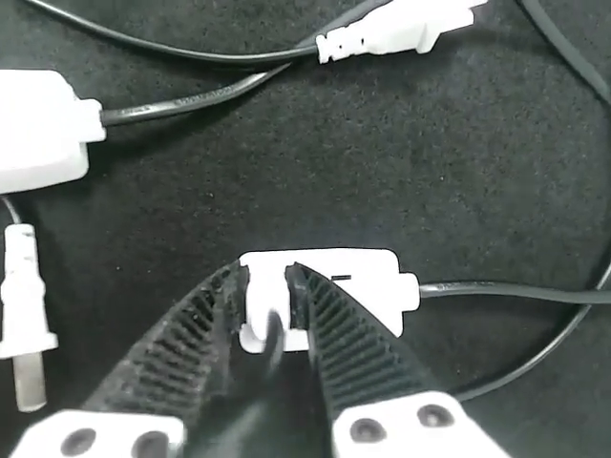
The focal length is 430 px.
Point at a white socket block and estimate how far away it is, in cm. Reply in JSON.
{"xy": [375, 285], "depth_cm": 13.3}
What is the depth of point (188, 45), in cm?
13.9
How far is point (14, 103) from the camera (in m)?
0.115
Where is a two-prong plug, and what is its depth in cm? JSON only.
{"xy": [24, 315], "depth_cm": 12.0}
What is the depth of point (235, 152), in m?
0.141
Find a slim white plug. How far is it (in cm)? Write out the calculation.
Pixel: (401, 33)
Endpoints: (318, 36), (473, 20)
Span in the image = √((473 − 318)² + (36 − 20)²) = 156 px
True span ≈ 5.0 cm
Distance = focal length × true span / span in the image = 430 × 5.0 / 156 = 13.8 cm
